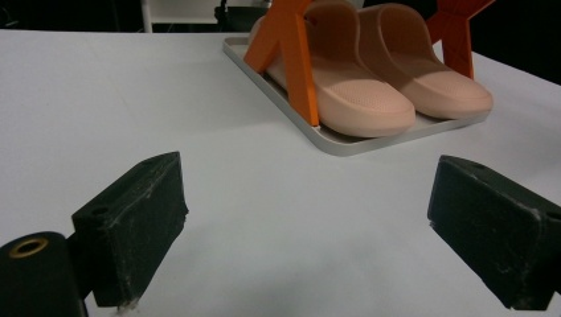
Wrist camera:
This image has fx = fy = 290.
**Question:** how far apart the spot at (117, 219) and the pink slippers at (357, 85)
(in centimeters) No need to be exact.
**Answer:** about 22 cm

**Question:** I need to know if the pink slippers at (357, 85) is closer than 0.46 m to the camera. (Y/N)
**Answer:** Y

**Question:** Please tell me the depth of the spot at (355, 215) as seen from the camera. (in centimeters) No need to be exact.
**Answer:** about 18 cm

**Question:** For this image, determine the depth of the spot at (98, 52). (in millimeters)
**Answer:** about 321 mm

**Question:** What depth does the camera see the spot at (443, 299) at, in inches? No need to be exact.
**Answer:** about 6 in

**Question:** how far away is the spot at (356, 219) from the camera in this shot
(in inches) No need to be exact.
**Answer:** about 7 in

